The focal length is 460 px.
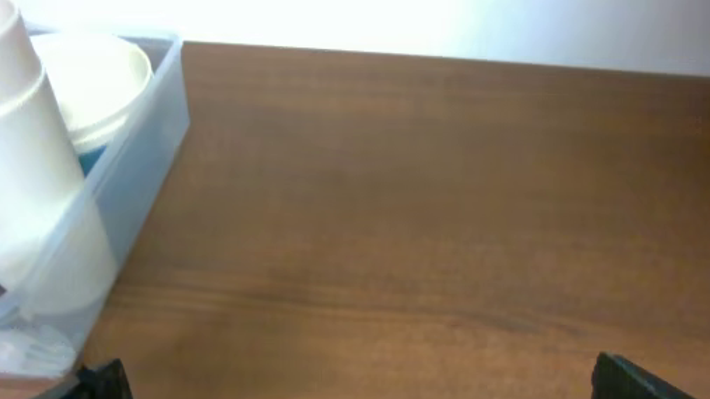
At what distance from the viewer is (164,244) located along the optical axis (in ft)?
1.238

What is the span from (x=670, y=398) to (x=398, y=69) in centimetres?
57.1

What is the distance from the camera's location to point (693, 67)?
0.634 metres

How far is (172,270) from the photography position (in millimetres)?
359

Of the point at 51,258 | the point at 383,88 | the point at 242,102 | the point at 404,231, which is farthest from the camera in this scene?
the point at 383,88

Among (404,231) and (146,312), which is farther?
(404,231)

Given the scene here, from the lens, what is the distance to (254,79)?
56.9 cm

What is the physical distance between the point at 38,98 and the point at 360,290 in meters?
0.243

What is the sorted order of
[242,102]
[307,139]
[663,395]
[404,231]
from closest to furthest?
1. [663,395]
2. [404,231]
3. [307,139]
4. [242,102]

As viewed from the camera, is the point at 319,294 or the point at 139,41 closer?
the point at 319,294

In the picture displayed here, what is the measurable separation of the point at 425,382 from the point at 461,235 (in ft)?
0.470

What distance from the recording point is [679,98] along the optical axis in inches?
23.56

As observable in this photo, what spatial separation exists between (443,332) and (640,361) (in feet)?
0.474

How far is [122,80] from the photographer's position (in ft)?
1.392

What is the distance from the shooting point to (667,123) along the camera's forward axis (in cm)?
55.3

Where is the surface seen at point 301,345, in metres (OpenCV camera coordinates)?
(-0.038, 0.104, 0.321)

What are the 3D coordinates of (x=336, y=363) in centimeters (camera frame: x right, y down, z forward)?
(-1.3, 11.4, 31.3)

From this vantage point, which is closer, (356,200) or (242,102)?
(356,200)

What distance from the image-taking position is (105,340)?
0.314 metres

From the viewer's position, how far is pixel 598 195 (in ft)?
1.491

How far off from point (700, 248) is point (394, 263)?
284 millimetres

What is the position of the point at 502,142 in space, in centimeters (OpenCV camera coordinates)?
(16.2, -6.3, 50.6)

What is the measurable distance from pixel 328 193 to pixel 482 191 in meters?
0.151
